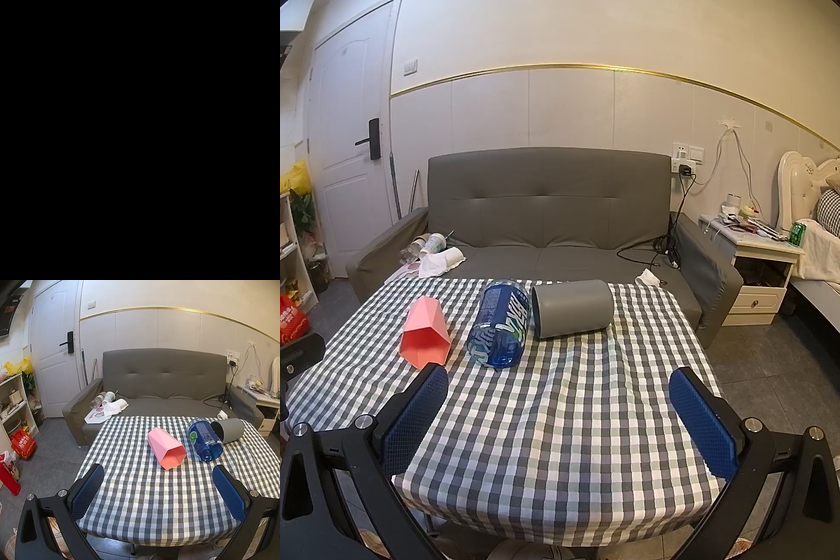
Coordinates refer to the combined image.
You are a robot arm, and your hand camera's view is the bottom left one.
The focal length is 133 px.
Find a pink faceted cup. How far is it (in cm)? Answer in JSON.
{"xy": [166, 448], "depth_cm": 26.6}
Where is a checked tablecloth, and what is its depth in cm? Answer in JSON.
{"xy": [154, 500], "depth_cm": 22.7}
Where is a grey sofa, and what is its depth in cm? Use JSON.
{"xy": [163, 381], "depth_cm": 110.7}
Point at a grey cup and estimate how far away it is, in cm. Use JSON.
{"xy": [228, 431], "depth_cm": 32.7}
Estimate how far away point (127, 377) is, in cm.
109.3
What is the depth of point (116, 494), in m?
0.232
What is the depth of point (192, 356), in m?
1.014
